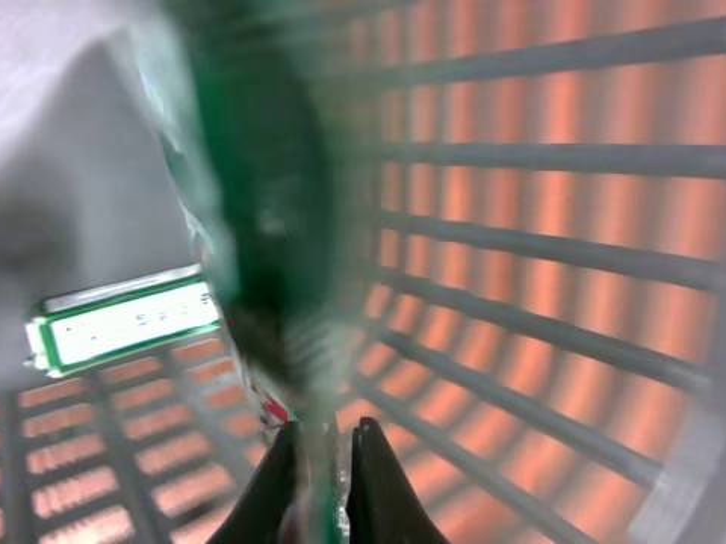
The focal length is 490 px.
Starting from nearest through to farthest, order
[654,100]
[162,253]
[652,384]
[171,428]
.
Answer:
[654,100], [652,384], [171,428], [162,253]

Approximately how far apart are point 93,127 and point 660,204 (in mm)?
240

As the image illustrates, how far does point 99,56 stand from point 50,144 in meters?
0.05

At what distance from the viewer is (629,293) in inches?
6.86

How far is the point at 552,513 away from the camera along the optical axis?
17.7 centimetres

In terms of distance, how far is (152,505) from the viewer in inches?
6.57

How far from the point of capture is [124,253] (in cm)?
24.9

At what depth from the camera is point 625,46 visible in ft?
0.51

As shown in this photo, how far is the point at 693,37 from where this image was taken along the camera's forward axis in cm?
14.4

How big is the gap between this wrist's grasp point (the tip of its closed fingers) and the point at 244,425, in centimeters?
12.3

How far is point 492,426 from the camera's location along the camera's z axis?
0.662ft

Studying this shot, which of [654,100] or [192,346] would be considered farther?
[192,346]

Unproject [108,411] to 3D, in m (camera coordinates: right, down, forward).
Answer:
(-0.111, 0.061, 0.206)

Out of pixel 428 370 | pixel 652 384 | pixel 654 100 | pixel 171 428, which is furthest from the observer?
pixel 428 370

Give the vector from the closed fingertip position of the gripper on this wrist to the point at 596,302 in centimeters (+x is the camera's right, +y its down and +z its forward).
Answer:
(9.1, -2.3, 8.7)

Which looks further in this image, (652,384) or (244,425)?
(244,425)

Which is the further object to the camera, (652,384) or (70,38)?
(70,38)

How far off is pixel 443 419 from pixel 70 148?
0.698 feet

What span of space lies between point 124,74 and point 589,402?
25.1 cm

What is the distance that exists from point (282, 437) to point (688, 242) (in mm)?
144

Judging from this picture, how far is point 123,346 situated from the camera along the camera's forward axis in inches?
9.18

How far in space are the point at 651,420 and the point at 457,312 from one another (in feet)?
0.28

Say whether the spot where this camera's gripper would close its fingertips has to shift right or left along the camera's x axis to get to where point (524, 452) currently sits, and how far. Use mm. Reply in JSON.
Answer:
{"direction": "right", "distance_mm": 68}

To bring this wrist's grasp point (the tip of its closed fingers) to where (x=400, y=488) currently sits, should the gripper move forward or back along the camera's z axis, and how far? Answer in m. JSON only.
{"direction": "back", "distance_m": 0.024}

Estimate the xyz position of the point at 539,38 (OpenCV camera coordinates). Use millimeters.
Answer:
(61, -82, 175)

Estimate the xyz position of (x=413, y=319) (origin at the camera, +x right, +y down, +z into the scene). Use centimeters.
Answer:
(2.4, 2.3, 24.4)

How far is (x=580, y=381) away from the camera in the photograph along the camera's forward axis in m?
0.19
